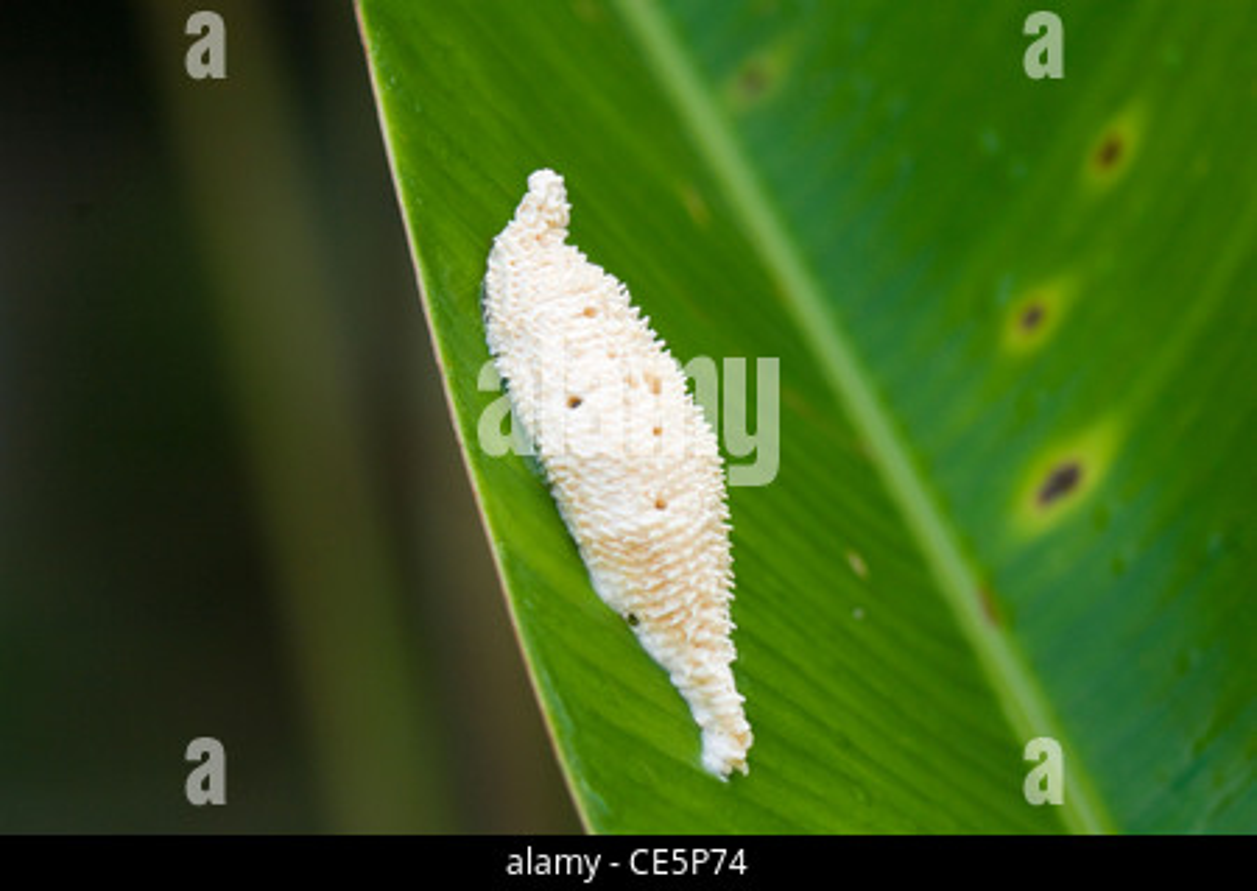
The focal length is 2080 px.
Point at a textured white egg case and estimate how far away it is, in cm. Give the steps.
Location: (618, 456)
Edges: (529, 182), (741, 769)
Apparent size = sqrt((741 - 529)^2 + (769 - 182)^2) = 624 px
Real size ≈ 3.9 cm
Distance = focal length * real size / apparent size = 2080 * 3.9 / 624 = 13.0 cm
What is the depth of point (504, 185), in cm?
13.5
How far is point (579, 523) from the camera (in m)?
0.128
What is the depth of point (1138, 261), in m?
0.155
